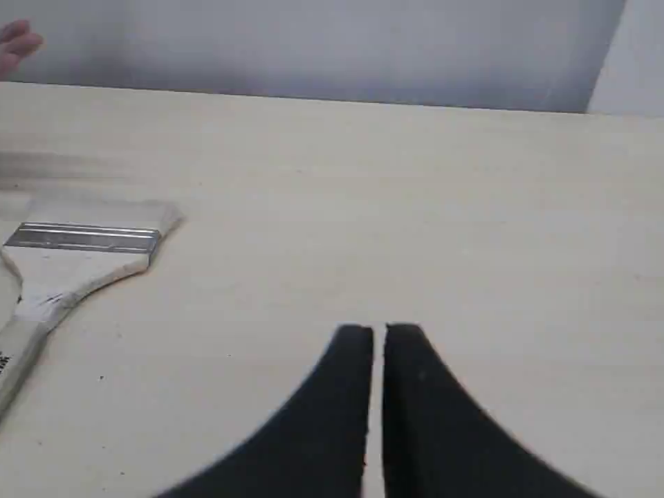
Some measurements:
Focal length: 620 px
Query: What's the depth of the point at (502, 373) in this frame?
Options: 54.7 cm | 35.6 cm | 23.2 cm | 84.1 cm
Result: 35.6 cm
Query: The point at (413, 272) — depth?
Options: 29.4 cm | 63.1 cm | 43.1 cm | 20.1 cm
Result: 43.1 cm
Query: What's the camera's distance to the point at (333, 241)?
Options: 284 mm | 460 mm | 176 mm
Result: 460 mm
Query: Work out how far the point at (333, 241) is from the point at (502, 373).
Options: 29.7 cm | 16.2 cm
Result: 16.2 cm
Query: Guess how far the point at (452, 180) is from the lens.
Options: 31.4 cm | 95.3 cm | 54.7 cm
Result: 54.7 cm
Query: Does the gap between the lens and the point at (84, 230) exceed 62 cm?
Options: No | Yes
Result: No
